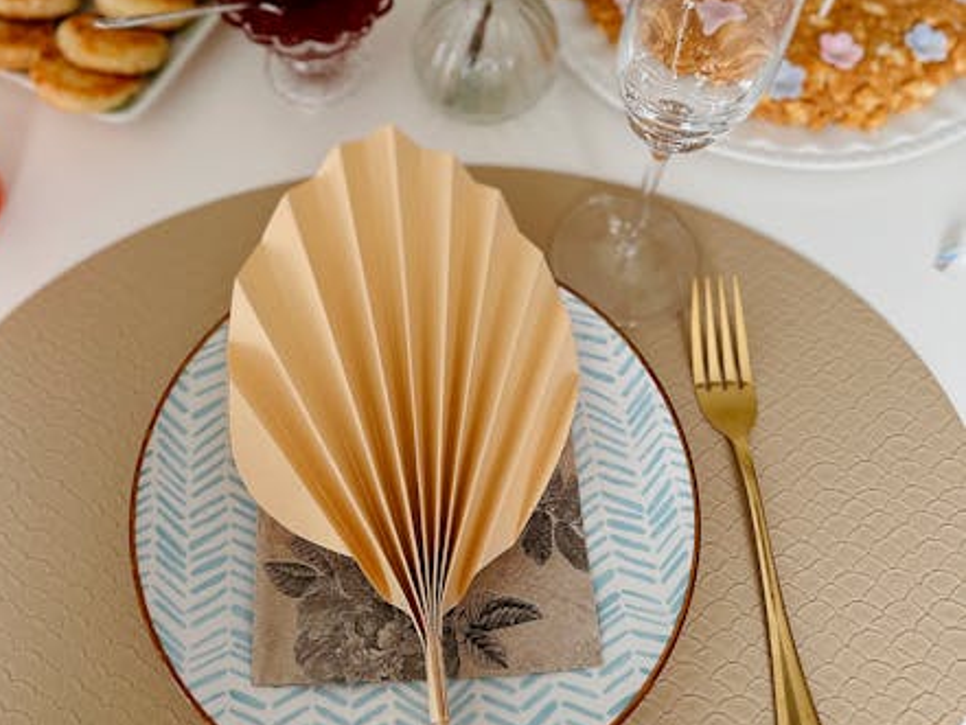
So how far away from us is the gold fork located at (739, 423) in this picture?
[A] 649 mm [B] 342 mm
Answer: [A] 649 mm
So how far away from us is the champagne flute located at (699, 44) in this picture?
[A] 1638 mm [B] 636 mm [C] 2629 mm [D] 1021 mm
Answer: [B] 636 mm
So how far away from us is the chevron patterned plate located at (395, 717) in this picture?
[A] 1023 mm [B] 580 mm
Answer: [B] 580 mm
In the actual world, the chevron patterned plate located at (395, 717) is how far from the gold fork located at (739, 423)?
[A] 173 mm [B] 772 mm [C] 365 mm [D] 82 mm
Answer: [A] 173 mm
